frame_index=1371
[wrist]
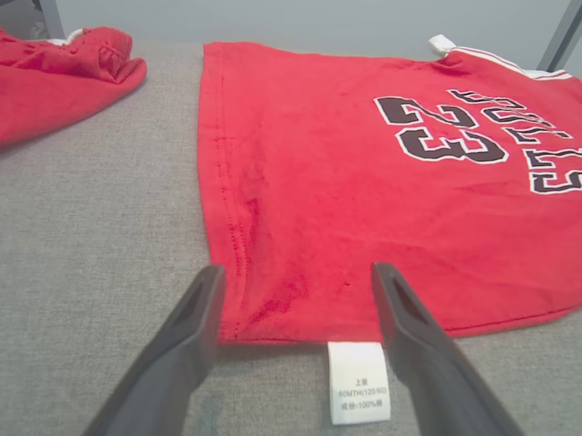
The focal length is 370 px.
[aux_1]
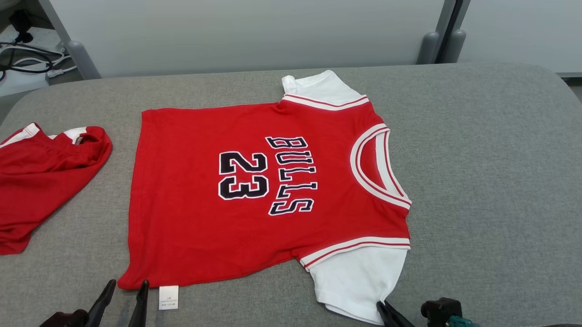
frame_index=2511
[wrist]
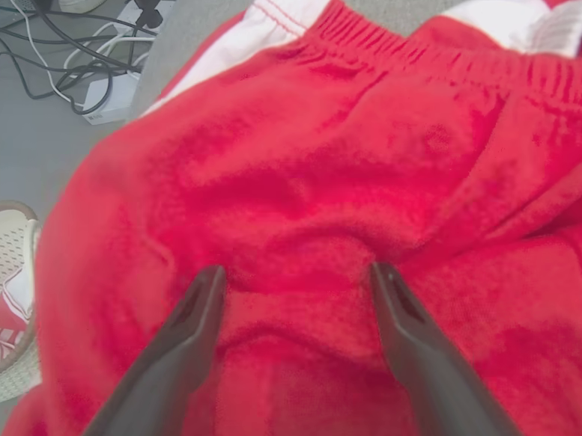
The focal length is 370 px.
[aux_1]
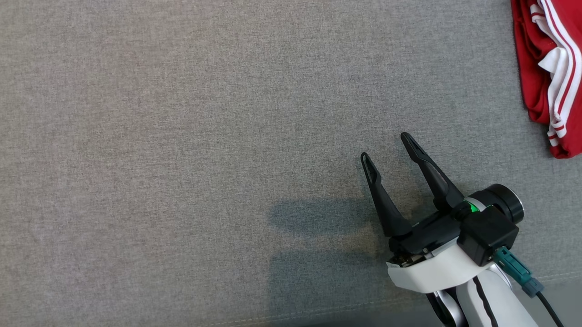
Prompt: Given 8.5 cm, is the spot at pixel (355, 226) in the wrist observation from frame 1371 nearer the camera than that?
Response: No

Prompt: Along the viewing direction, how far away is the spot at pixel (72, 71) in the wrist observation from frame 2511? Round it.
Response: Approx. 80 cm

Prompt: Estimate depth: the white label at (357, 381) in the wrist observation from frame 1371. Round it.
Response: Approx. 15 cm

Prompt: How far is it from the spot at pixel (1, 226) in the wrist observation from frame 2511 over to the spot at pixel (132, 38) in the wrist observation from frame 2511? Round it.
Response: Approx. 49 cm

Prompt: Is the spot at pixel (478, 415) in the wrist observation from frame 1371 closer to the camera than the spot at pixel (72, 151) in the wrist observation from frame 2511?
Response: Yes

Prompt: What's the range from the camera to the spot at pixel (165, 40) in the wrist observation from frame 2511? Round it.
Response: Approx. 23 cm

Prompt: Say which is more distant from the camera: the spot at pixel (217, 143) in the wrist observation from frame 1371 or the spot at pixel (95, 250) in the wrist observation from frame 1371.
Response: The spot at pixel (217, 143) in the wrist observation from frame 1371

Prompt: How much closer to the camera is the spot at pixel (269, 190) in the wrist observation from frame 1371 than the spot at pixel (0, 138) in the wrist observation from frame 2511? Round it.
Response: 57 cm

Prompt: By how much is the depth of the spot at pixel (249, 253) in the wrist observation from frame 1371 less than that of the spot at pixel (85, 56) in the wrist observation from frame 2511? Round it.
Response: 62 cm

